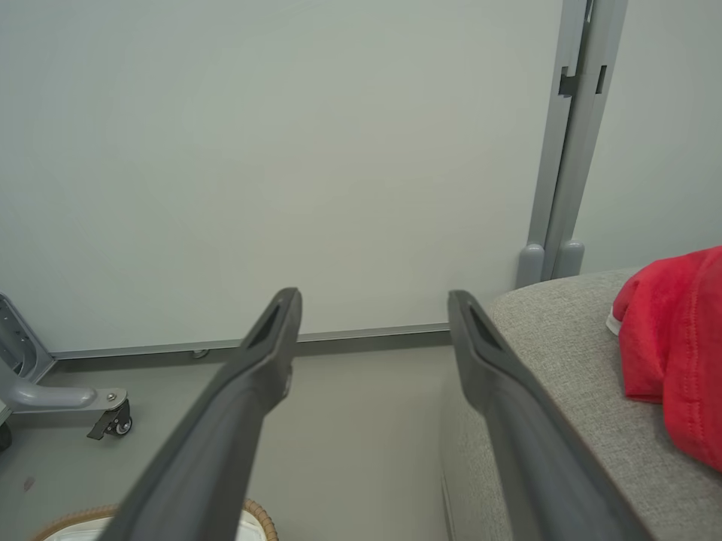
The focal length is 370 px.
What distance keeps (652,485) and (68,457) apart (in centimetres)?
82.3

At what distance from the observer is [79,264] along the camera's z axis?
24.59 inches

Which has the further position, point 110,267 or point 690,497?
point 110,267

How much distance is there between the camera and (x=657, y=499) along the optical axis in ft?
0.61

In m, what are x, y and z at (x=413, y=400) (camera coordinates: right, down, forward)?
(0.093, 0.230, 0.653)

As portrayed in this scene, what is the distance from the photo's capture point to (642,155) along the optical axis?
53.4 centimetres

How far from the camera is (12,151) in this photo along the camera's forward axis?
51.7cm

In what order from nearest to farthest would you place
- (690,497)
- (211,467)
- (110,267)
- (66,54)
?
(211,467) < (690,497) < (66,54) < (110,267)

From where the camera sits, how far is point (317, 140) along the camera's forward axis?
51.9 centimetres

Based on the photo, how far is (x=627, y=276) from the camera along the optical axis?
13.48 inches

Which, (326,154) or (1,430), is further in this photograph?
(1,430)

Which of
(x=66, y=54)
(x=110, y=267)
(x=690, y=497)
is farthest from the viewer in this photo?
(x=110, y=267)

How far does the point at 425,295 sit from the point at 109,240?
0.54 m

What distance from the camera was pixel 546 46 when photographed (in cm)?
46.2

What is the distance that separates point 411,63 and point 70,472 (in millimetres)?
829

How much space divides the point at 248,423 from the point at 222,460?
0.038 ft

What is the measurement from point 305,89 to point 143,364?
67.8 cm

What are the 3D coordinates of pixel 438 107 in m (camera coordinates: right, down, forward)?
(0.106, -0.223, 0.499)

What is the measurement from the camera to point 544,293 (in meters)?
0.35

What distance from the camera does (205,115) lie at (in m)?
0.50

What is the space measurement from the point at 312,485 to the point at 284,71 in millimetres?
583

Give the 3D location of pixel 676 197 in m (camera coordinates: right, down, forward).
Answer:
(0.499, -0.115, 0.568)

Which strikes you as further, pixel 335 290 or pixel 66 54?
pixel 335 290
